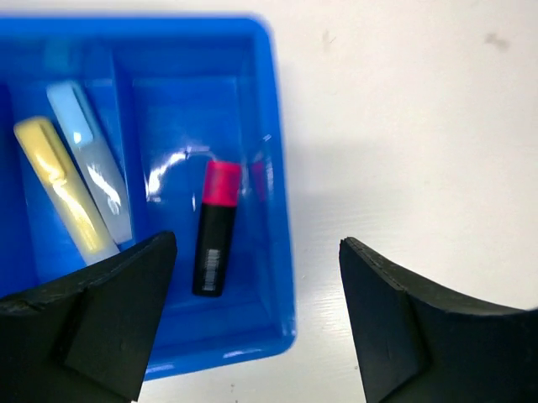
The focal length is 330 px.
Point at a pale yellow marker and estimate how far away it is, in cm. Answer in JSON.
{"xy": [36, 134], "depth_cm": 22.0}
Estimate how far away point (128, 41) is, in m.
0.180
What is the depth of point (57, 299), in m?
0.073
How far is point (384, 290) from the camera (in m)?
0.091
